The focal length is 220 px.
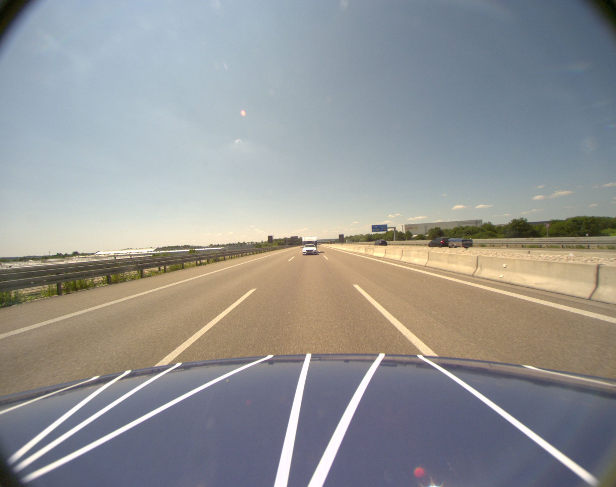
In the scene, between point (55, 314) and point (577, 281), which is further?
point (55, 314)

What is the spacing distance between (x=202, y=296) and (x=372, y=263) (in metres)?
11.4

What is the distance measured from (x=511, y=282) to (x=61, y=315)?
1307 cm

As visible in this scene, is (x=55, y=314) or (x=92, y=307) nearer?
(x=55, y=314)

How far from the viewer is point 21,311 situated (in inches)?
247

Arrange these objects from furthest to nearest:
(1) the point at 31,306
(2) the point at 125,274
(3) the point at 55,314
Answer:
(2) the point at 125,274 > (1) the point at 31,306 > (3) the point at 55,314

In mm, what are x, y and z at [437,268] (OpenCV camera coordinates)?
(6402, 1135, 10830)

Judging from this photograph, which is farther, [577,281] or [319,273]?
[319,273]

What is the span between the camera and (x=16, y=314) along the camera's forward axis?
5974 mm

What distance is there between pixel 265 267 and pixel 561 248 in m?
29.1

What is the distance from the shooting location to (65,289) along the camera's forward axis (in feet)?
30.3

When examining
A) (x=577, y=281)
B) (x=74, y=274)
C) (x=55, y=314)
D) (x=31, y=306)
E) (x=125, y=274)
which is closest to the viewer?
(x=577, y=281)

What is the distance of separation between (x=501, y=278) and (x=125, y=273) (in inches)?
632

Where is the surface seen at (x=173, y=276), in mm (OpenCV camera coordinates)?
(-7778, 1756, 12380)

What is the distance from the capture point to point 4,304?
6945 mm

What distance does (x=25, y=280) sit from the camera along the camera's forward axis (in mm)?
7246

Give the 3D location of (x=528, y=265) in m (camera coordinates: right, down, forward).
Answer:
(6.50, 0.57, 6.42)

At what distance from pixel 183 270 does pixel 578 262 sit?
65.8ft

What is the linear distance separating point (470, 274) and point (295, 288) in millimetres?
6990

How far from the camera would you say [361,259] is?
62.8 ft

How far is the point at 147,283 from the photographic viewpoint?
1050 cm

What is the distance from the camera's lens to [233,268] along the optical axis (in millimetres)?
15780

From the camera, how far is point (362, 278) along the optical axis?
9.42 meters
